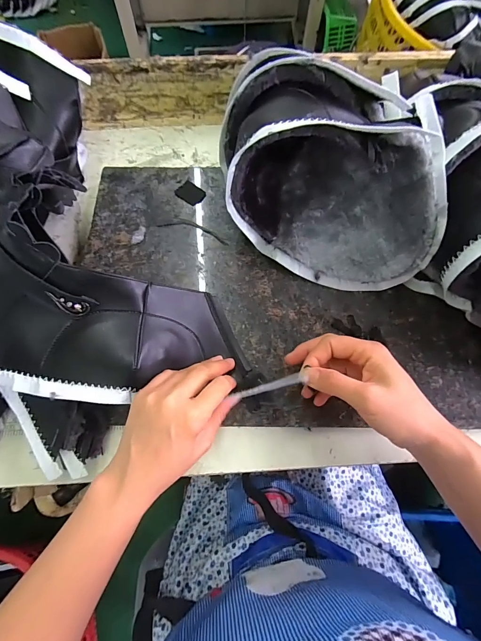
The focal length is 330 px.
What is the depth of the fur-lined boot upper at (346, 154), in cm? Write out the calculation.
Endpoints: (323, 55), (323, 286)
True size ≈ 25.4 cm
Size in the image = 286 - 55 = 231 px
Distance = focal length * true size / size in the image = 330 * 25.4 / 231 = 36.3 cm
